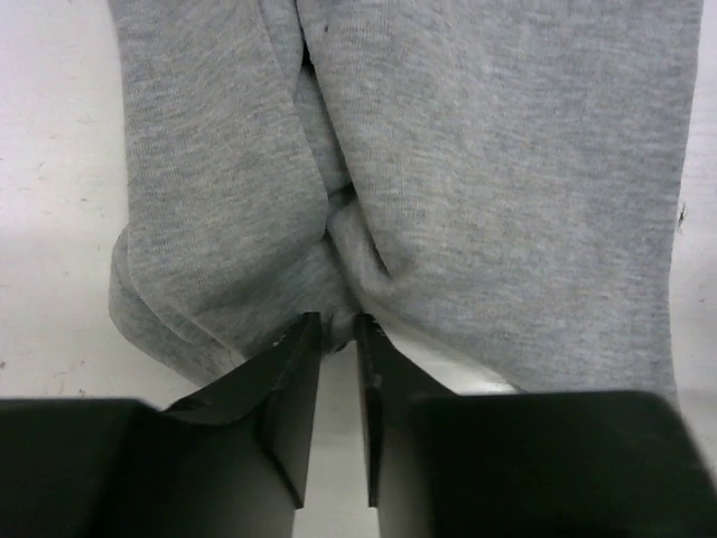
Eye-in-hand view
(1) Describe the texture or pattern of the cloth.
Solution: Fine-knit, heathered grey
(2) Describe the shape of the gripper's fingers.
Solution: The two dark fingers are wide at the base and narrow towards their tips.
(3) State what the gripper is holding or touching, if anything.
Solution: The gripper's fingertips are at a fold of grey fabric and appear to be touching it.
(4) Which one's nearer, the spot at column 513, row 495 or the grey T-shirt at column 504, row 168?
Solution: the spot at column 513, row 495
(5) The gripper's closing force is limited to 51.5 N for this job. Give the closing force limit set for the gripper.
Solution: 51.5 N
